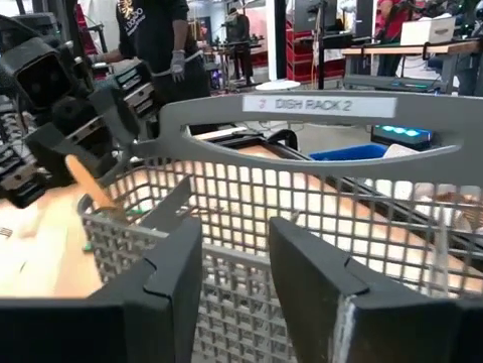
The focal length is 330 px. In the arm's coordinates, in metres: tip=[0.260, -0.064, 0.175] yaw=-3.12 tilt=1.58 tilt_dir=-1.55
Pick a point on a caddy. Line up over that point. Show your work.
Caddy: pixel (236, 275)
Spot straight below the gripper: below the picture
Offset right in the picture ≈ 0.001 m
Offset up in the picture ≈ 0.071 m
Picture right, in the arm's axes = (cos(yaw), sin(yaw)) = (cos(-3.12), sin(-3.12)) = (-1.000, -0.022)
Picture up, in the arm's axes = (-sin(yaw), cos(yaw)) = (0.022, -1.000)
Move = offset right × picture right + offset up × picture up = 0.001 × (-1.000, -0.022) + 0.071 × (0.022, -1.000) = (0.001, -0.071) m
Target = tip + move = (0.260, -0.064) + (0.001, -0.071) = (0.261, -0.135) m
Length of the move = √(0.001² + (-0.071)²) = 0.071 m
Already lined up (within 0.02 m)? 0.071 ≥ 0.02, so no
